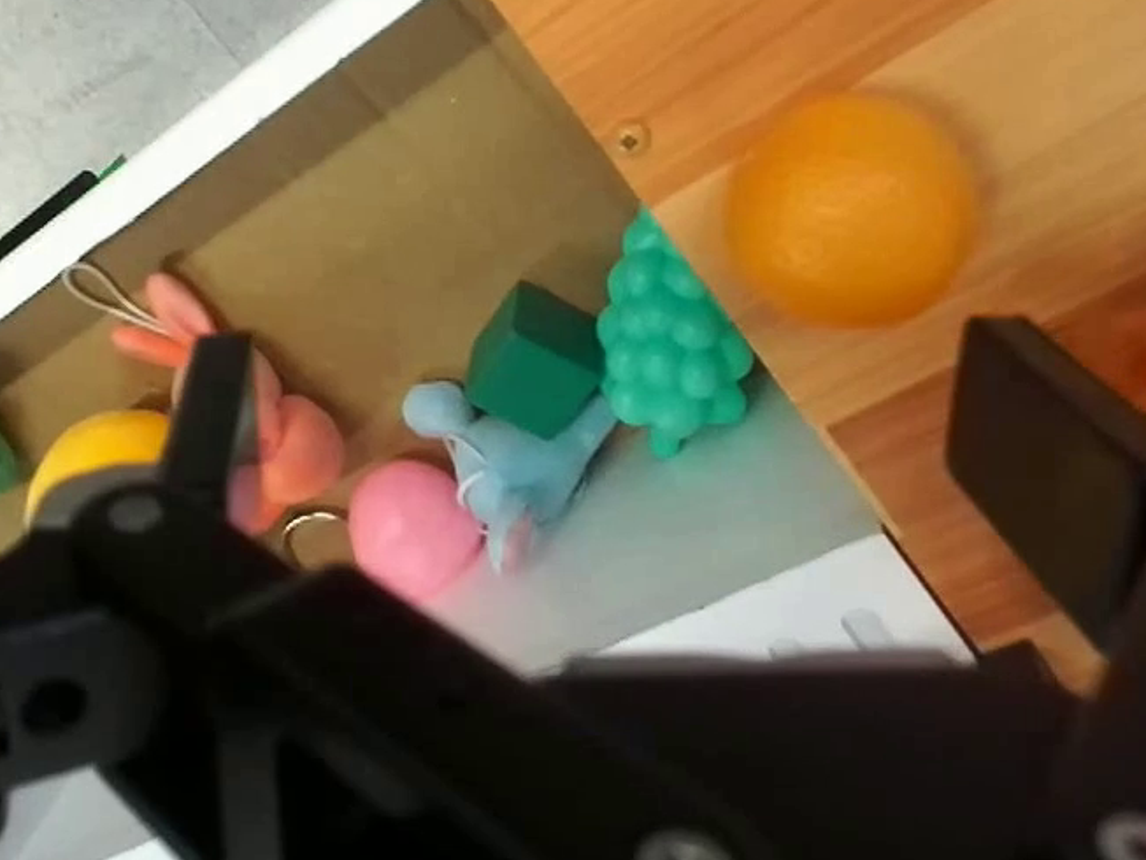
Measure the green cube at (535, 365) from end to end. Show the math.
True size ≈ 3.8 cm
Edges: (507, 422), (567, 303)
Apparent size = √((567 - 507)² + (422 - 303)²) = 133 px
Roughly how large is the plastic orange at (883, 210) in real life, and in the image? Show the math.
True size ≈ 4.1 cm
Edges: (727, 210), (976, 210)
Apparent size = 976 - 727 = 249 px
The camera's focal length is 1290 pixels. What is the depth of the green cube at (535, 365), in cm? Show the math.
Depth = focal length · true size / apparent size = 1290 · 3.8 / 133 = 36.9 cm
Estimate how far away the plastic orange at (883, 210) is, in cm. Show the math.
Depth = focal length · true size / apparent size = 1290 · 4.1 / 249 = 21.2 cm
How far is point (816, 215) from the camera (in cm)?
21.7
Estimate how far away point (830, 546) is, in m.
0.282
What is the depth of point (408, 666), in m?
0.087
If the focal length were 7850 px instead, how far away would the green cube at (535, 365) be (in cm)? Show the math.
Depth = focal length · true size / apparent size = 7850 · 3.8 / 133 = 224.3 cm
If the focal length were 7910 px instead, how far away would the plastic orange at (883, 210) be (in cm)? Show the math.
Depth = focal length · true size / apparent size = 7910 · 4.1 / 249 = 130.2 cm
